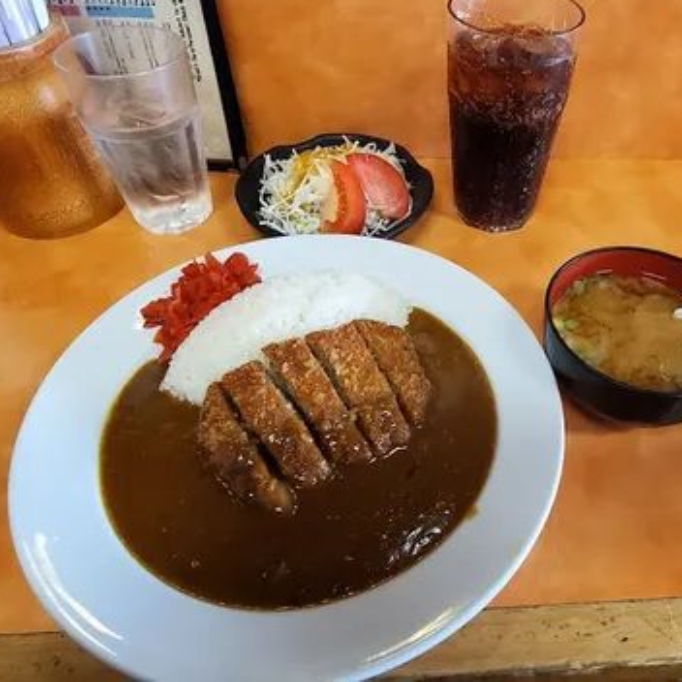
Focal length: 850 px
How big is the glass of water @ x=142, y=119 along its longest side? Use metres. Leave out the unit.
0.138
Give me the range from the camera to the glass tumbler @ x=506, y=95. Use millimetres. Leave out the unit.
512
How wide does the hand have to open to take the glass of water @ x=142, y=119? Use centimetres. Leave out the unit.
7.0
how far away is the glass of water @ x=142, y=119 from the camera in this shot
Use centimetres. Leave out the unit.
53.3
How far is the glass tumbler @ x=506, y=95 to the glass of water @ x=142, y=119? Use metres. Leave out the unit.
0.229
